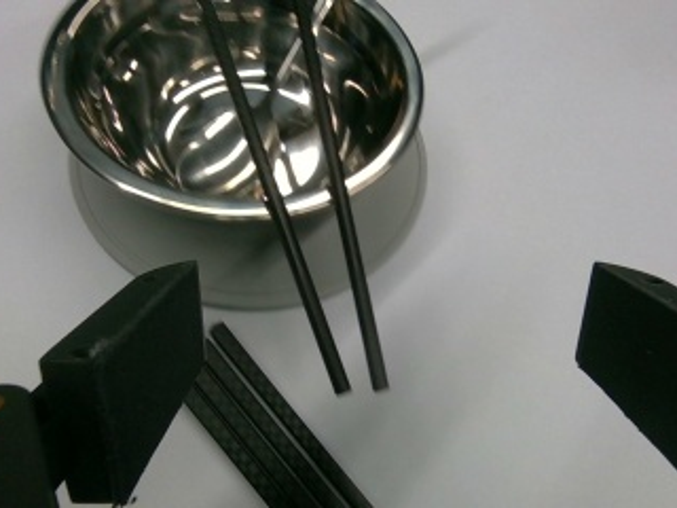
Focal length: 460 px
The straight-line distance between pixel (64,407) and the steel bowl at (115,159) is 10.2 cm.
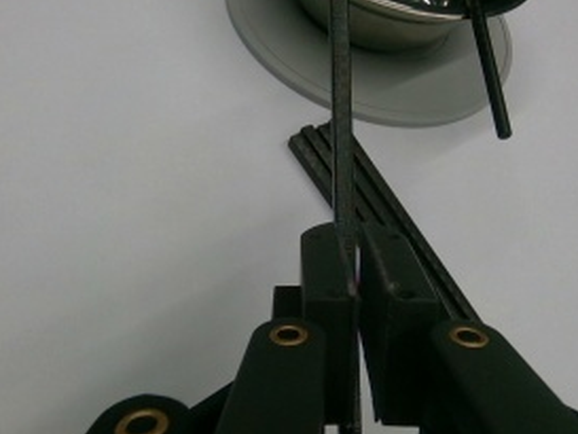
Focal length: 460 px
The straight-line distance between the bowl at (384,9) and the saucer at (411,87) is 5.1 cm.
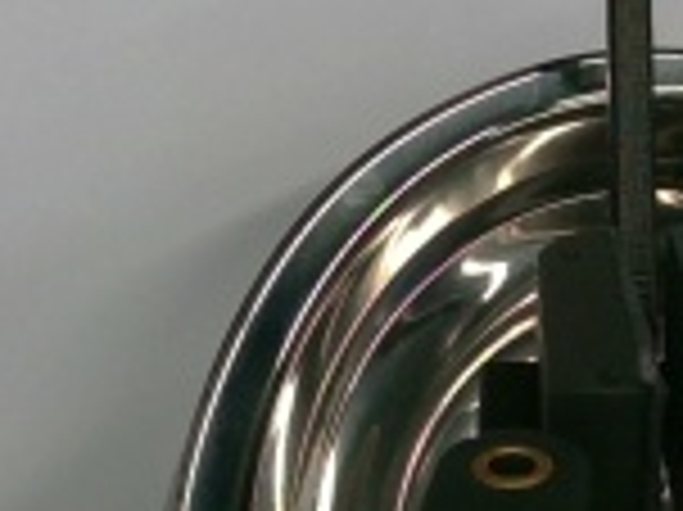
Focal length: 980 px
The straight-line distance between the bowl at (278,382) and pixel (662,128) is 6.5 cm.
